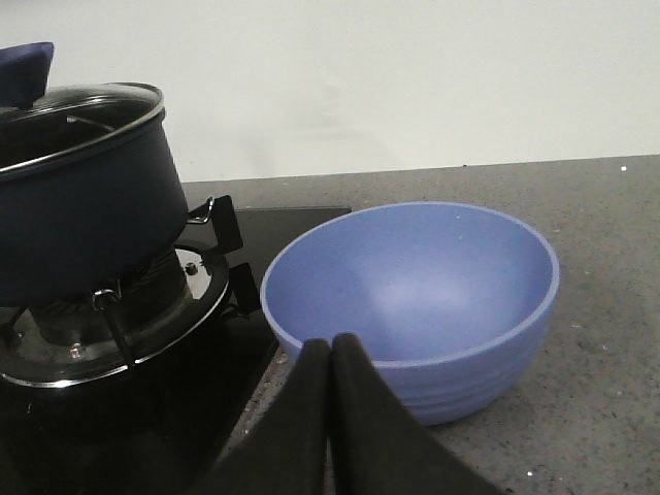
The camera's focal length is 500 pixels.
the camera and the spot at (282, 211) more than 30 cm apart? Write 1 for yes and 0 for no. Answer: 1
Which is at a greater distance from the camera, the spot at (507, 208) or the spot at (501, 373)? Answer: spot at (507, 208)
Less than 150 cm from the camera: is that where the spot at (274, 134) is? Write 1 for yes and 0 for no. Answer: 1
